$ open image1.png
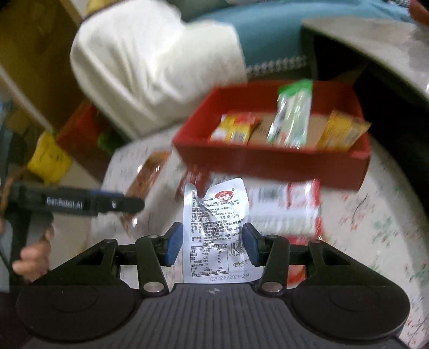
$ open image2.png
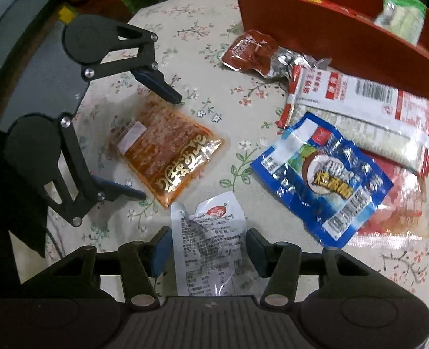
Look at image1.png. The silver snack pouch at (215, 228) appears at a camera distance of 0.138 metres.
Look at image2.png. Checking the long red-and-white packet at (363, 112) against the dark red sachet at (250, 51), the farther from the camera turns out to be the dark red sachet.
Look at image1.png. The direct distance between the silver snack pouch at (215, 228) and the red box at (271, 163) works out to 0.148 metres.
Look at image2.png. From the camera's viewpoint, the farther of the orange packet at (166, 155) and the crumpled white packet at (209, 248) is the orange packet.
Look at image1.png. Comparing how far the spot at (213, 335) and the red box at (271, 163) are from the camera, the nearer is the spot at (213, 335).
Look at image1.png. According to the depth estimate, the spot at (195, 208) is 0.145 metres from the camera.
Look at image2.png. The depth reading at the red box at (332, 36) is 0.161 metres.
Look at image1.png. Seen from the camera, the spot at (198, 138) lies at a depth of 0.365 metres.
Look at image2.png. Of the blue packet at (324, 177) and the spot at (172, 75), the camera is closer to the blue packet at (324, 177).
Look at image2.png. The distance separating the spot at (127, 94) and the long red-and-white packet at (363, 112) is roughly 0.253 metres.
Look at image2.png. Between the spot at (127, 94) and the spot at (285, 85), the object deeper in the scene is the spot at (127, 94).
